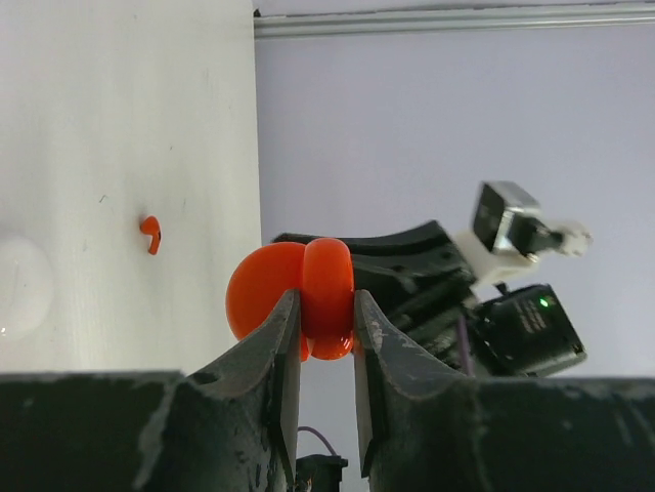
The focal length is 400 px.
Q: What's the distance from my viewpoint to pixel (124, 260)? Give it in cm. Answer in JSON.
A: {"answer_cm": 28.8}
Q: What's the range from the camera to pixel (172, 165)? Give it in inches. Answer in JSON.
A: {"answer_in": 14.8}
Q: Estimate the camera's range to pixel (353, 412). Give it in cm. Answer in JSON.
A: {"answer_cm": 83.9}
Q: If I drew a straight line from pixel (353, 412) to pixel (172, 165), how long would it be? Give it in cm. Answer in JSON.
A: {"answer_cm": 66.0}
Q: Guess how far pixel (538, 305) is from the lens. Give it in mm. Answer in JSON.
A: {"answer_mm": 289}
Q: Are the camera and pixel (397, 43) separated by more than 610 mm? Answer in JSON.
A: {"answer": true}
